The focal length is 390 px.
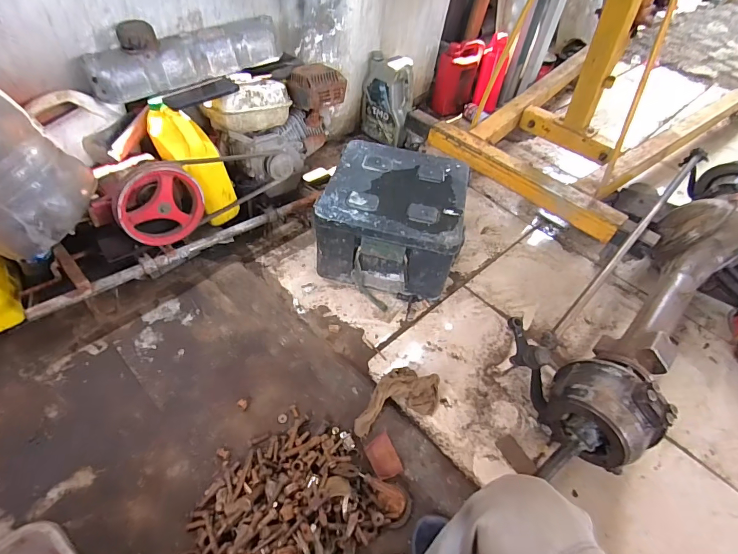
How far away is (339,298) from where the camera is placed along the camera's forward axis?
1.074 meters

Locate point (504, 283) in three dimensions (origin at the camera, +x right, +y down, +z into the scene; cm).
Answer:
(39.8, 1.8, 114.5)

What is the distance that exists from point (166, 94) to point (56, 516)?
895mm

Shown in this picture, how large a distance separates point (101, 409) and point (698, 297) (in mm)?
1571

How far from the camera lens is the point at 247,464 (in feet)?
2.457

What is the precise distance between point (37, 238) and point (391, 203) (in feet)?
2.487

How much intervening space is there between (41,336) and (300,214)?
73.2cm

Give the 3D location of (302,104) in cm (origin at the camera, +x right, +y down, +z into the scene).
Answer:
(-18.2, -47.5, 107.3)

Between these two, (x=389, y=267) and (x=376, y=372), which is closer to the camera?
(x=376, y=372)

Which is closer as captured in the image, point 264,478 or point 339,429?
point 264,478

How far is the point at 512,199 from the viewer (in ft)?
4.663

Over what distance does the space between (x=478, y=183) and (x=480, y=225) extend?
0.760 feet

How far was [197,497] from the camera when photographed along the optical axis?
722 millimetres

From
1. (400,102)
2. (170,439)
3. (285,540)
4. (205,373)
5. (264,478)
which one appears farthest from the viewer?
(400,102)

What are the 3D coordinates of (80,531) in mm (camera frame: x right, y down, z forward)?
(-500, 441, 674)

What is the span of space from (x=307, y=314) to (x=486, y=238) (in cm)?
64.7

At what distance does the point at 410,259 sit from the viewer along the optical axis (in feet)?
3.268

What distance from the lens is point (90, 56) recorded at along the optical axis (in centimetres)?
84.5

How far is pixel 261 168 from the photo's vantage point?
1.073m

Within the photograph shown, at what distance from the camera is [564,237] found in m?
1.319

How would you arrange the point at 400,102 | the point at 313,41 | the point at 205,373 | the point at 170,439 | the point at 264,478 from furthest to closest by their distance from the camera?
the point at 400,102, the point at 313,41, the point at 205,373, the point at 170,439, the point at 264,478

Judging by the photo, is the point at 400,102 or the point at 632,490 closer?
the point at 632,490

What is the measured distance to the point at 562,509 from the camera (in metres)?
0.327
